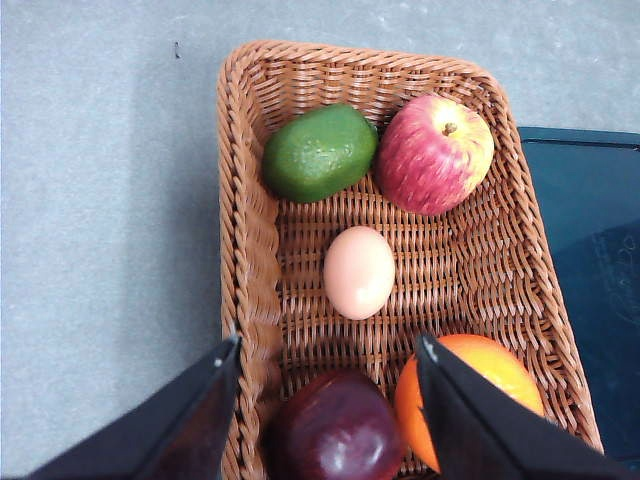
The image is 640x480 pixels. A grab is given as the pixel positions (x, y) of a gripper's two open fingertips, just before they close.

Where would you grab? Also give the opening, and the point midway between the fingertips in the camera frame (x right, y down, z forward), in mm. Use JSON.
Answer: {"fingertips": [[302, 277], [397, 281]], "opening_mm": 64, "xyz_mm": [12, 26, 294]}

